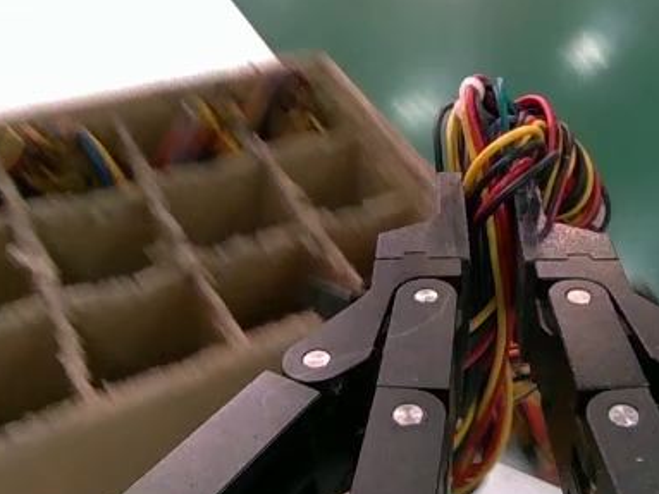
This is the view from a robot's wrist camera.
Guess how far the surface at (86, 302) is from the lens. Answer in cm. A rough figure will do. Approximately 52 cm
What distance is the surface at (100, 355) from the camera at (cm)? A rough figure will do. Approximately 55 cm
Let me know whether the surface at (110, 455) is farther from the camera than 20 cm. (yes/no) Yes
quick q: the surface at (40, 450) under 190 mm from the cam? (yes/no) No
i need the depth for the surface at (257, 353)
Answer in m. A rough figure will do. Approximately 0.48 m
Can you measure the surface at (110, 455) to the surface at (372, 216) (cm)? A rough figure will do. Approximately 25 cm
